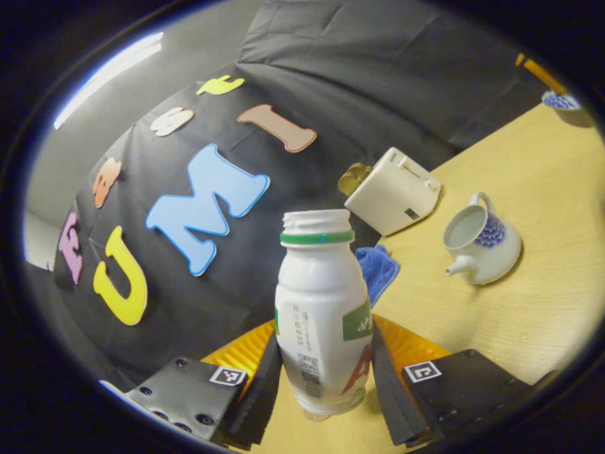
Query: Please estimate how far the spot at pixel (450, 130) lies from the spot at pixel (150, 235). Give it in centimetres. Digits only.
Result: 118.0
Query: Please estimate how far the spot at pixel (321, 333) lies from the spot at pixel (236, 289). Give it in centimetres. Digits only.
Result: 51.3
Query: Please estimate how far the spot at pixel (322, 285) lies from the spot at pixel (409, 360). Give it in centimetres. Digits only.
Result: 6.1
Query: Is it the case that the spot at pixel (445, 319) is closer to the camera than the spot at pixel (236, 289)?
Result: Yes.
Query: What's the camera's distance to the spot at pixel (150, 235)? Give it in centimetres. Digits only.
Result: 52.5
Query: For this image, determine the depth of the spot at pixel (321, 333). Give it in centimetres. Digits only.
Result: 8.6
